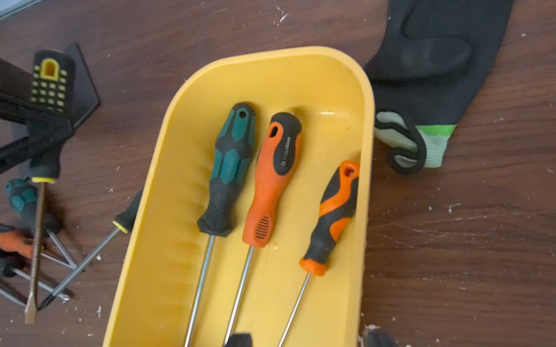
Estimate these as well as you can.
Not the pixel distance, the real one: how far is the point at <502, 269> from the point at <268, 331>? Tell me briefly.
Roughly 164 mm in a straight line.
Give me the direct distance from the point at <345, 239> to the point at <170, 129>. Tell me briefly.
Estimated: 160 mm.
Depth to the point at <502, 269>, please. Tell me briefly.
Close to 189 mm.
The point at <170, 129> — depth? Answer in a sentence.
It's about 259 mm away.
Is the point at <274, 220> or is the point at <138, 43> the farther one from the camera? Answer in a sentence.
The point at <138, 43>, it's more distant.
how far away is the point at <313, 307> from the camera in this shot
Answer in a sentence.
The depth is 228 mm.
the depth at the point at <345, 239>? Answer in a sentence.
It's roughly 232 mm from the lens.
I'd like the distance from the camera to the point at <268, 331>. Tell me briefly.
Roughly 237 mm from the viewpoint.
